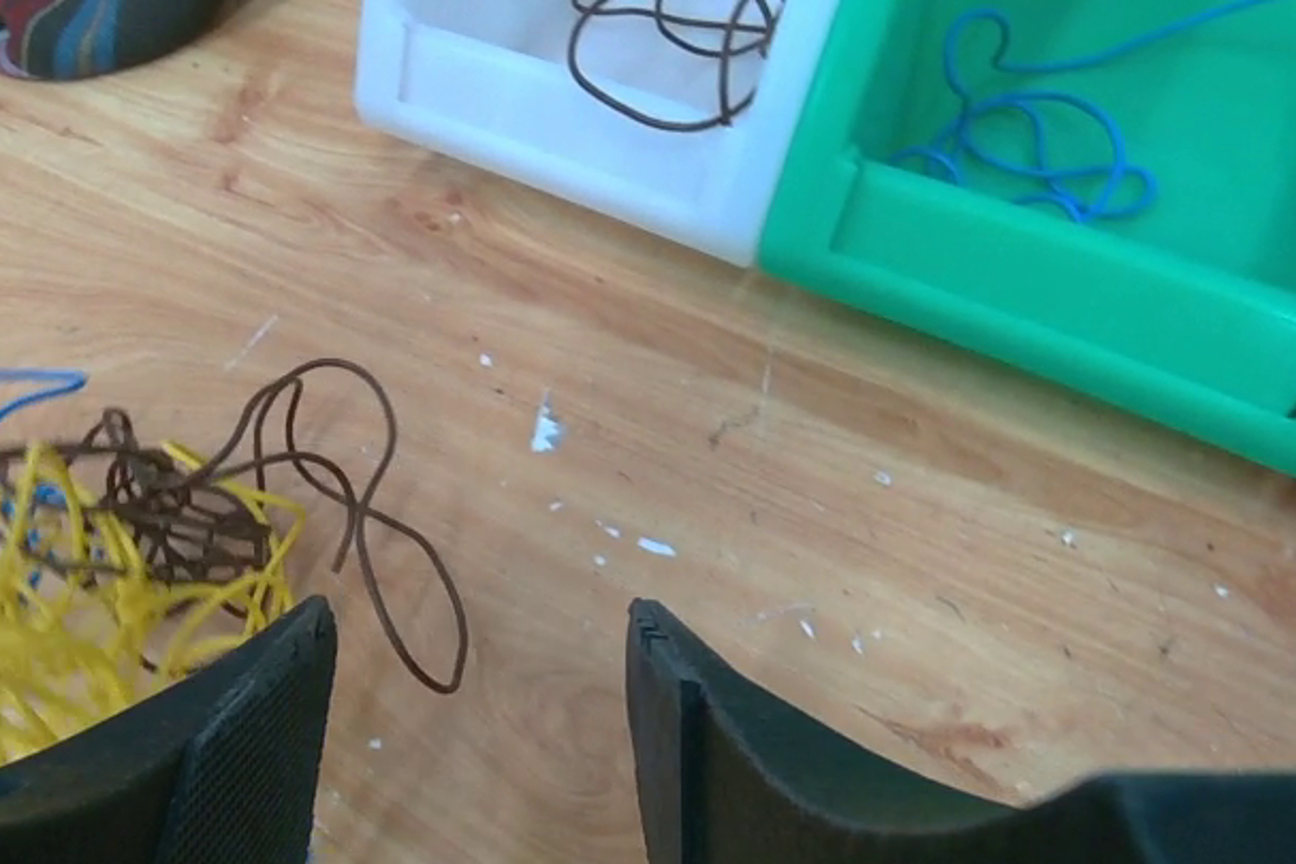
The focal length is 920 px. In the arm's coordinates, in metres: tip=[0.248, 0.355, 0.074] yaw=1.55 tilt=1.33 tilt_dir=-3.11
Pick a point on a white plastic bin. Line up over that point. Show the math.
White plastic bin: pixel (468, 90)
Where the gripper would land: (550, 715)
Error right in the image ~ -0.010 m
Error up in the image ~ 0.148 m
Image right, in the arm's axes = (cos(yaw), sin(yaw)) = (cos(1.55), sin(1.55)) = (0.021, 1.000)
Image up, in the arm's axes = (-sin(yaw), cos(yaw)) = (-1.000, 0.021)
Move = error right * image right + error up * image up = -0.010 * (0.021, 1.000) + 0.148 * (-1.000, 0.021) = (-0.148, -0.007) m
Goal = tip + move = (0.248, 0.355) + (-0.148, -0.007) = (0.100, 0.348) m
Distance to move = sqrt((-0.148)**2 + (-0.007)**2) = 0.148 m
Lined up before the move (within 0.02 m)? 0.148 >= 0.02, so no
